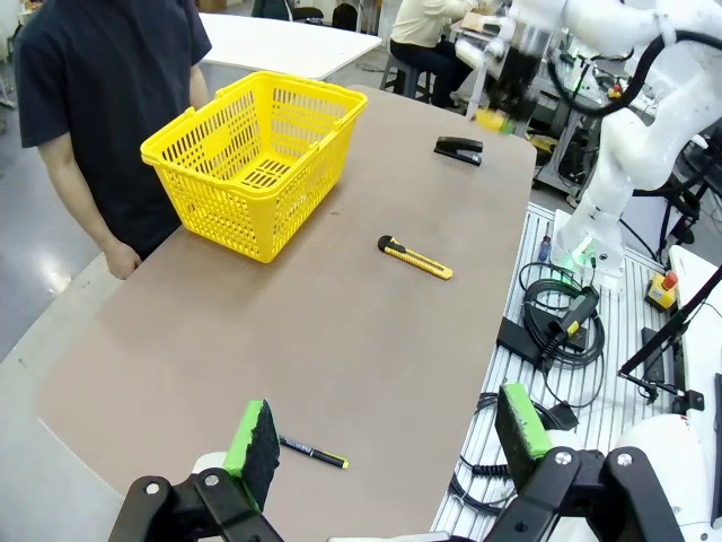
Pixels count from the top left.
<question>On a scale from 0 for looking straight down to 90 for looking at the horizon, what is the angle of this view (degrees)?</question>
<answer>about 40°</answer>
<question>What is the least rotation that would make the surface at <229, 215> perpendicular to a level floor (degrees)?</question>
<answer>about 10°</answer>
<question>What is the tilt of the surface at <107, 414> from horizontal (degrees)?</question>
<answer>about 0°</answer>
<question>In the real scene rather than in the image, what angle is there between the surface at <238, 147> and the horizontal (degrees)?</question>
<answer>about 85°</answer>
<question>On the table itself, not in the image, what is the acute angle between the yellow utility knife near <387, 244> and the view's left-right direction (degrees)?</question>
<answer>about 32°</answer>
